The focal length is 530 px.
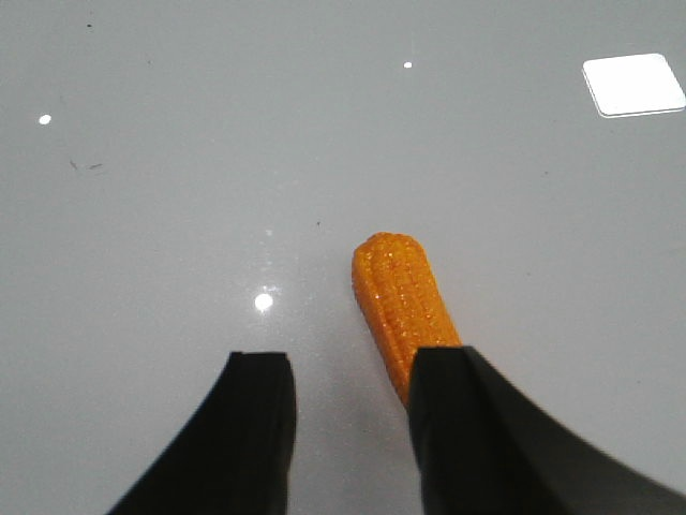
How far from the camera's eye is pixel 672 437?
0.268 metres

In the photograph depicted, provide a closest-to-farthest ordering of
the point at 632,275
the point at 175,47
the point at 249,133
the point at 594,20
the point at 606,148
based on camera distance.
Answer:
the point at 632,275 < the point at 606,148 < the point at 249,133 < the point at 594,20 < the point at 175,47

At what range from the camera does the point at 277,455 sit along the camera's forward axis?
3.36 inches

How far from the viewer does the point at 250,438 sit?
0.278 ft

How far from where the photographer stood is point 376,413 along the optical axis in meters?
0.293

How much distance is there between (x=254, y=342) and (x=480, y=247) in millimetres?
157

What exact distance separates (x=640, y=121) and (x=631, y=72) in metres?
0.056

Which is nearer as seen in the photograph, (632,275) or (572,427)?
(572,427)

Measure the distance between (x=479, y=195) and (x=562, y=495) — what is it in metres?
0.315

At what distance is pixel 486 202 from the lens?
0.365 metres

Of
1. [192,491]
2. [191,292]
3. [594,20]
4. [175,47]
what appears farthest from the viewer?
[175,47]

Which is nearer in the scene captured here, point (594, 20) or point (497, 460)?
point (497, 460)

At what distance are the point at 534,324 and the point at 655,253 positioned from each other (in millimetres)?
91

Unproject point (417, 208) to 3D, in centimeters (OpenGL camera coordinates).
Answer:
(5.5, 2.6, -36.9)

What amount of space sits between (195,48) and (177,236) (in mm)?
226

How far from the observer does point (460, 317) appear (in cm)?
31.9

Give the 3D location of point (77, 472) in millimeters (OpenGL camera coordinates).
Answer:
(-144, -125, -294)

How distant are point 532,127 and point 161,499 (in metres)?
0.389

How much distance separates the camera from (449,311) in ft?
1.056

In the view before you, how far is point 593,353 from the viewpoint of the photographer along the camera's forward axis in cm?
29.7

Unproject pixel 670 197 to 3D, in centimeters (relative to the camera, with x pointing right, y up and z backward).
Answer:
(21.7, 3.1, -34.8)

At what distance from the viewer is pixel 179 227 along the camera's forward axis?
1.267 feet
